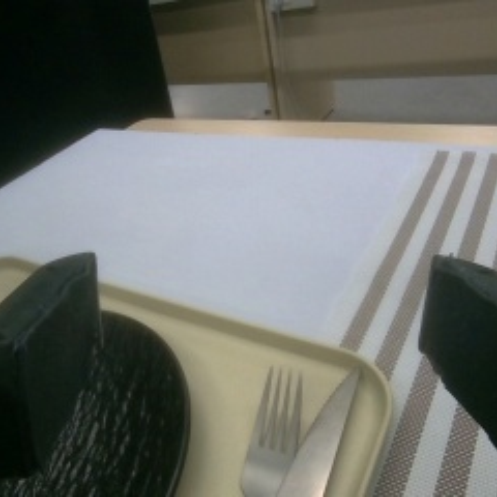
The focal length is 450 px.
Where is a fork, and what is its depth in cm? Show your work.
Pixel: (272, 450)
Edges: (252, 430), (297, 441)
Size in the image = √((297 − 252)² + (441 − 430)²) = 46 px
True size ≈ 2.3 cm
Distance = focal length × true size / size in the image = 450 × 2.3 / 46 = 22.5 cm
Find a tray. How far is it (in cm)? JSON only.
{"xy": [226, 351], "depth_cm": 28.6}
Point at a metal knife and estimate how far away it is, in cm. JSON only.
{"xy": [305, 471], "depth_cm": 21.3}
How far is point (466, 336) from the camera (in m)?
0.085
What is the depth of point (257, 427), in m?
0.236
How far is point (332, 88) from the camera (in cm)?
221.5
